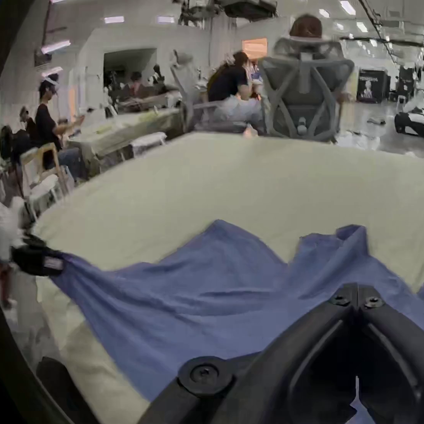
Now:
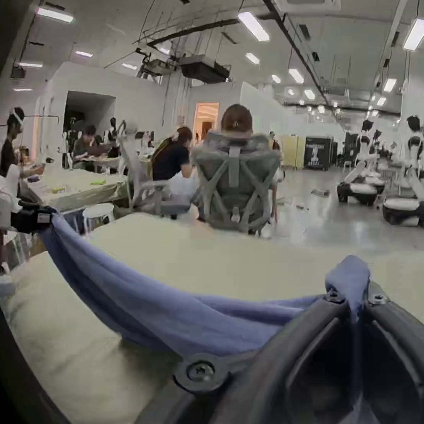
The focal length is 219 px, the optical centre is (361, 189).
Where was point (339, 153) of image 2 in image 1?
[391, 87]
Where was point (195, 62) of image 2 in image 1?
[238, 2]
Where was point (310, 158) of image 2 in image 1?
[362, 91]
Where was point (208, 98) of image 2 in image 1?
[255, 35]
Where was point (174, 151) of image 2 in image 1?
[232, 73]
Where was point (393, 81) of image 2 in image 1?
out of view
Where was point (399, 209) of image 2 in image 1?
out of view
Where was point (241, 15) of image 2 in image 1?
out of view
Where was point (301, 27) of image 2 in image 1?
out of view
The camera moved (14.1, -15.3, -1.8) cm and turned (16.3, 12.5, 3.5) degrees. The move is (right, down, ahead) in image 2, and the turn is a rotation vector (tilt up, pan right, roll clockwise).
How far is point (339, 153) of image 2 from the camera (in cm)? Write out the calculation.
Match in image 1: (391, 87)
Lens distortion: too large to triangulate
Depth ≈ 777.4 cm
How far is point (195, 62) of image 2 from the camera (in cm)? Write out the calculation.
Match in image 1: (238, 2)
Lens distortion: too large to triangulate
Depth ≈ 430.9 cm
